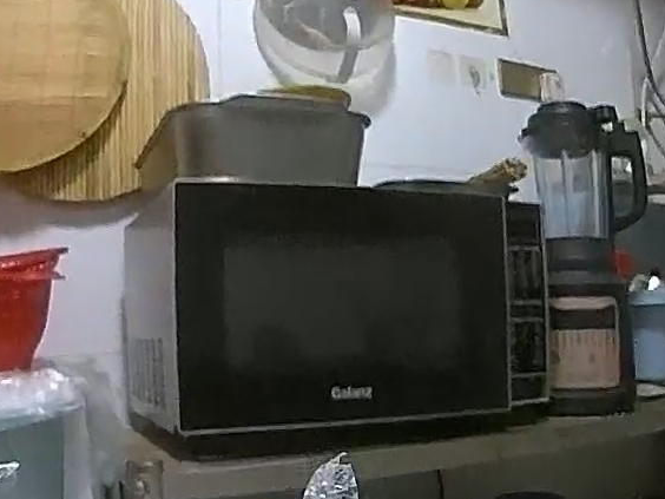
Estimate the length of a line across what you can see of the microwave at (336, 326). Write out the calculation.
Actual size: about 25.8 cm
Edge pixels: (336, 186), (336, 431)
Apparent size = 431 - 186 = 245 px
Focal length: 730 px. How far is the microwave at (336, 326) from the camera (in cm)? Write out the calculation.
Depth = focal length * actual size / apparent size = 730 * 25.8 / 245 = 76.9 cm
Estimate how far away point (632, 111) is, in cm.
142.5
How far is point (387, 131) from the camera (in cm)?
120.3
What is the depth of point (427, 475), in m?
1.225
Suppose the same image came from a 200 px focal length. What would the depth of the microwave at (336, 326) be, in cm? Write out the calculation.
Depth = focal length * actual size / apparent size = 200 * 25.8 / 245 = 21.1 cm
